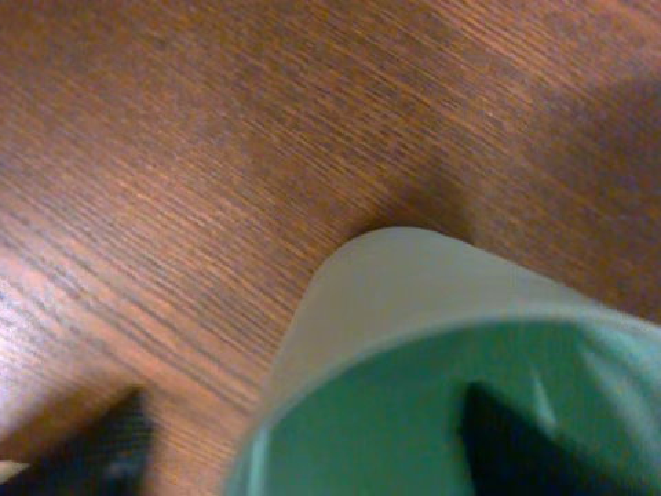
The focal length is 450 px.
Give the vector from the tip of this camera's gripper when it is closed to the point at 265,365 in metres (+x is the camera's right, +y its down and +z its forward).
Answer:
(-0.016, 0.005, 0.051)

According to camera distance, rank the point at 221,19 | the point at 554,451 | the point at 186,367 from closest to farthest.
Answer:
the point at 554,451
the point at 221,19
the point at 186,367

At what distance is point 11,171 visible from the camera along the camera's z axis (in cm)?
13.0

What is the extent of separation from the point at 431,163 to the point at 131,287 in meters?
0.10

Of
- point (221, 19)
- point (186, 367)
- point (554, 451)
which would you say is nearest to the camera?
point (554, 451)

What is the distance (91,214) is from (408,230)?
0.316ft

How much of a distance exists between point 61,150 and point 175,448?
105 mm

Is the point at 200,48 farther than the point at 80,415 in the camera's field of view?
No

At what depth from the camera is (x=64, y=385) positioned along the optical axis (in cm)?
14.7

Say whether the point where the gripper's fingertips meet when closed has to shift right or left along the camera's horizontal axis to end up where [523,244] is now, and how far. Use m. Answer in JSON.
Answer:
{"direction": "right", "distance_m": 0.064}

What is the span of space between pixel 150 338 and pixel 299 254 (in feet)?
0.19

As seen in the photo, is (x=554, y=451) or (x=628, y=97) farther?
(x=628, y=97)

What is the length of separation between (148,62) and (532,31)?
0.11 meters

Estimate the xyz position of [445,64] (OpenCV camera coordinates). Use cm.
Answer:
(3.2, -5.1, 12.6)

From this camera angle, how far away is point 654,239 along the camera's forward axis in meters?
0.14

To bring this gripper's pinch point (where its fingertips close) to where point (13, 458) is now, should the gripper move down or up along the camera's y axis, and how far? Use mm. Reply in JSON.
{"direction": "down", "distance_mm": 41}

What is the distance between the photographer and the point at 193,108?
127 mm

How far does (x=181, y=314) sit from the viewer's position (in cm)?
14.2

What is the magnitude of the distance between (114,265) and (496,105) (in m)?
0.12

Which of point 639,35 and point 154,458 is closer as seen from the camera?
point 639,35

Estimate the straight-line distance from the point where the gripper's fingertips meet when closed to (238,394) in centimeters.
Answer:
6.2

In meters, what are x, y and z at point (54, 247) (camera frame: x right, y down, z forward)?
(-0.086, 0.000, 0.135)

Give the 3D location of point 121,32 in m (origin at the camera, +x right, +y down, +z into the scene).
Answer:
(-0.058, -0.060, 0.122)

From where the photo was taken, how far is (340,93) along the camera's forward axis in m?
0.13

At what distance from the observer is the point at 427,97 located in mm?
128

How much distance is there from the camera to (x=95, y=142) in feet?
0.42

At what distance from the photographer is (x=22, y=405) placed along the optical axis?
14.8 centimetres
